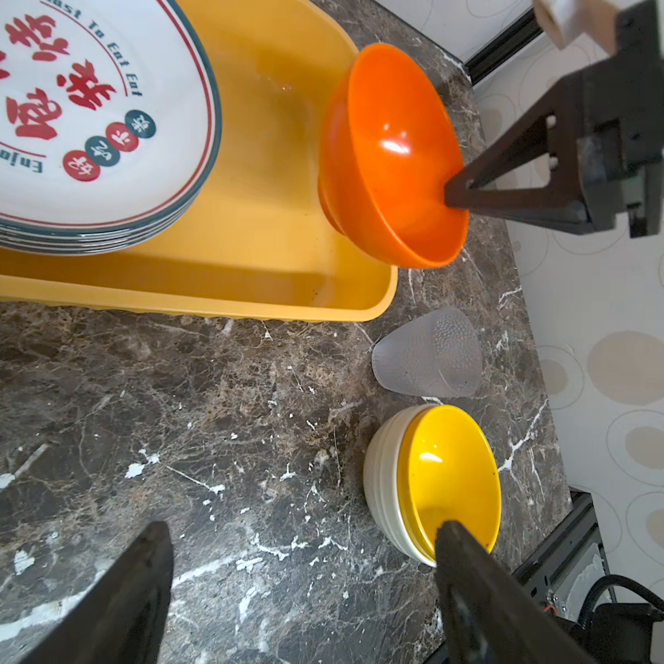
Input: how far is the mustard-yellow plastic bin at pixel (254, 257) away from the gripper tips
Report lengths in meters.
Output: roughly 0.242 meters
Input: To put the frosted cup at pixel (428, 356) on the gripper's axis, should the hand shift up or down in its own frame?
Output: You'd move down.
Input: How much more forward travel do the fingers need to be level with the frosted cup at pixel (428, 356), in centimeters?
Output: Close to 20.1 centimeters.
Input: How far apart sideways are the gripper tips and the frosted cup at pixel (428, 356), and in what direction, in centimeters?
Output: Roughly 10.5 centimeters to the right.
